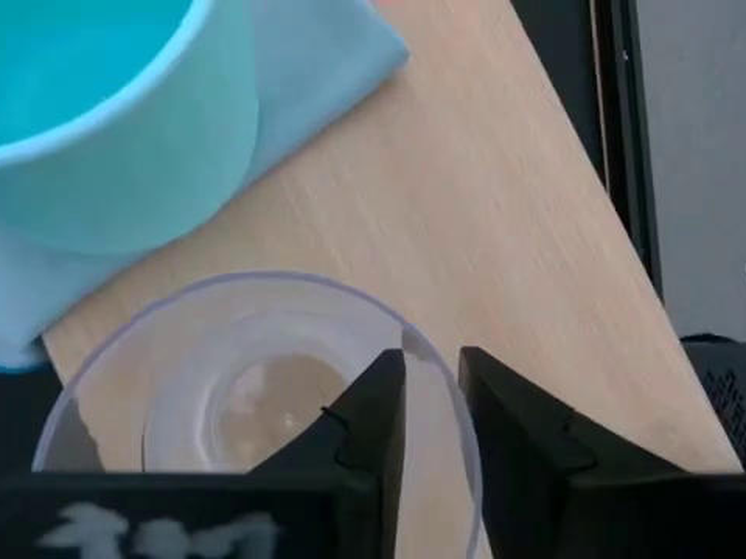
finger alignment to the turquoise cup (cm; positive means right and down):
(-11.8, -6.4)
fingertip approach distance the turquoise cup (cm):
5.9
